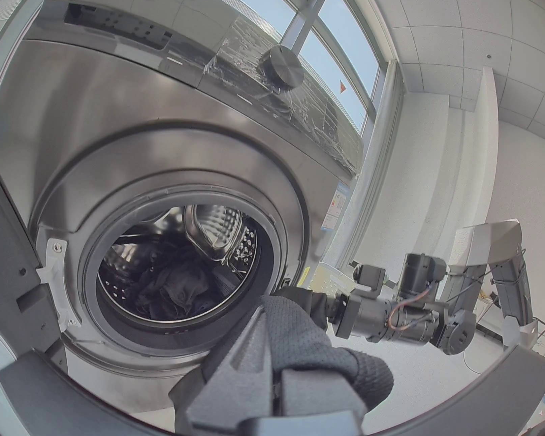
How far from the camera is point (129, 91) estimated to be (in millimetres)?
104

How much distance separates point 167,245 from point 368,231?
94.79 inches

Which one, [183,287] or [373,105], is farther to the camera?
[373,105]

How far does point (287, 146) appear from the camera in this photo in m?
0.235

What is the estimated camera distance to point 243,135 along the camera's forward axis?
0.192 metres

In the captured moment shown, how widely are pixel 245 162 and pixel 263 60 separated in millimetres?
129

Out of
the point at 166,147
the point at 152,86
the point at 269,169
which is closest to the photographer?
the point at 152,86

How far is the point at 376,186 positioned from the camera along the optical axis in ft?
6.368

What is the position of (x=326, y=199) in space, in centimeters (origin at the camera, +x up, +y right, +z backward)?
(3.8, 11.1, -34.5)

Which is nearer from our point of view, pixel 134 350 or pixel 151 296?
pixel 134 350

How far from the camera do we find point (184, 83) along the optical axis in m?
0.130

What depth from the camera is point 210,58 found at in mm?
127

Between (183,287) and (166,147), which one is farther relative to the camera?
(183,287)

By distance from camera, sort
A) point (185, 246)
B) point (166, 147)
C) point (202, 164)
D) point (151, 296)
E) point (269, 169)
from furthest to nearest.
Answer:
point (185, 246)
point (151, 296)
point (269, 169)
point (202, 164)
point (166, 147)

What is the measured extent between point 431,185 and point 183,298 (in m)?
2.625

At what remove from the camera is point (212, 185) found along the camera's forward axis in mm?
198

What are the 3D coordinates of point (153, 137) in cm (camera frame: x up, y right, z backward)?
(7.8, -11.6, -14.0)

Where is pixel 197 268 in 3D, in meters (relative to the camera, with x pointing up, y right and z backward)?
(-0.124, -0.183, -0.400)

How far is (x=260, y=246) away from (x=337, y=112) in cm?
29.2

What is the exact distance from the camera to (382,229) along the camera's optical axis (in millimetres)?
2093

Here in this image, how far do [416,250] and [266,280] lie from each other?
7.748 ft

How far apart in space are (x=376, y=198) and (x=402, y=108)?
55.91 inches

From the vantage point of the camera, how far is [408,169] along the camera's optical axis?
1876 millimetres
